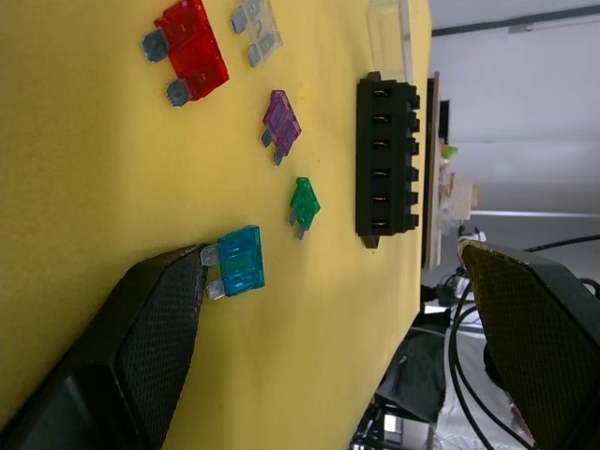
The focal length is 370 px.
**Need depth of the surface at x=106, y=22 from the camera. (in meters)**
About 0.071 m.

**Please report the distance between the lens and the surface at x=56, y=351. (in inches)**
About 2.5 in.

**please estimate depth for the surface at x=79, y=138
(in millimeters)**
About 66 mm.

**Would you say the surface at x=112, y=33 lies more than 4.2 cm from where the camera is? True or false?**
True.

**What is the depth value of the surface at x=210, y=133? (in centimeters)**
About 10.0 cm.

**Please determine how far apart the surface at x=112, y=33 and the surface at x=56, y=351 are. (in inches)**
About 2.4 in.

